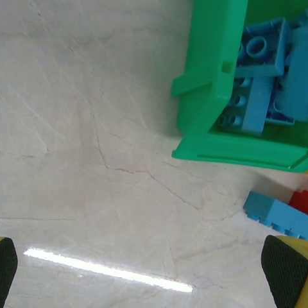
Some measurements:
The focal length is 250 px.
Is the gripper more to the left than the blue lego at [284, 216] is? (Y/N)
Y.
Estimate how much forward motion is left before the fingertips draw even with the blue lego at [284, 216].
0.099 m.
